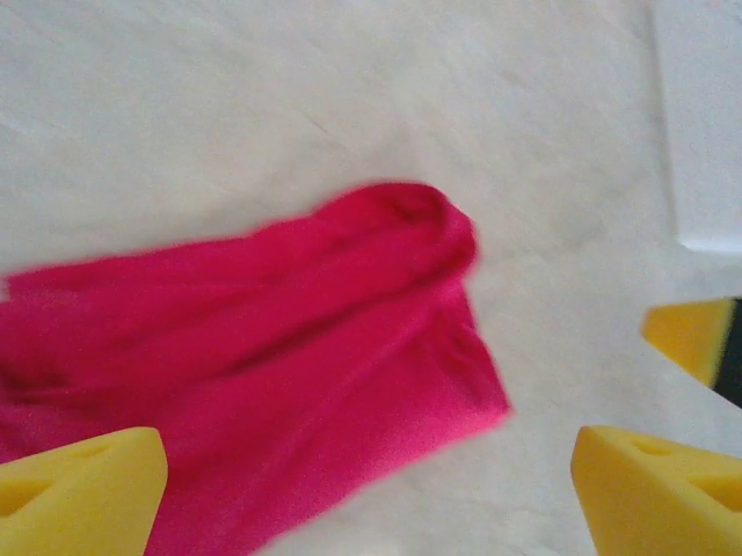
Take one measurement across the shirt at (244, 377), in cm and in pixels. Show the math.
Real size ≈ 15.5 cm
Opposite edges: (211, 241), (283, 531)
Size in the image = √((283 - 211)² + (531 - 241)²) = 299 px
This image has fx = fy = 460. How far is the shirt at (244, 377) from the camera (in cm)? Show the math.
Distance = focal length · real size / size in the image = 460 · 15.5 / 299 = 23.8 cm
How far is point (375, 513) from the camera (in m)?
0.282
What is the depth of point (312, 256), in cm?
26.1
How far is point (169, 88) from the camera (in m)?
0.258
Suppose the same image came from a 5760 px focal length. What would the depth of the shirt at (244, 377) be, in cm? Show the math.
Distance = focal length · real size / size in the image = 5760 · 15.5 / 299 = 298.6 cm
